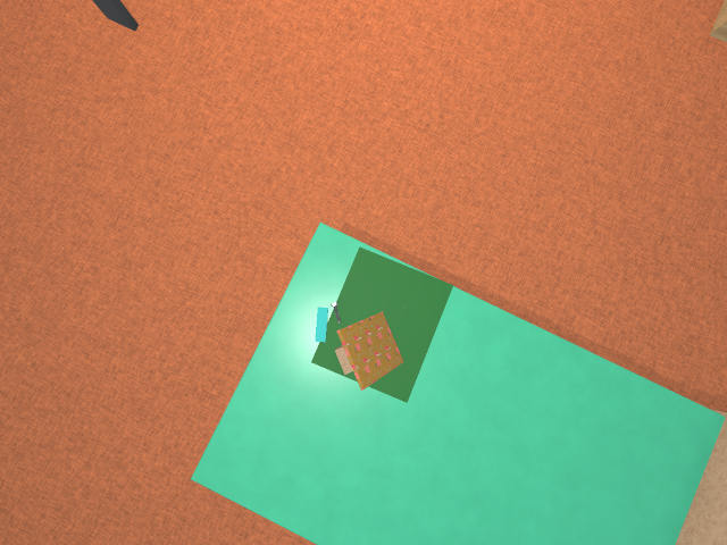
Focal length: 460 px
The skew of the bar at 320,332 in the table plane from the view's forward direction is 5 degrees.
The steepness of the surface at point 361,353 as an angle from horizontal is 58 degrees.
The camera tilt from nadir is 6 degrees.
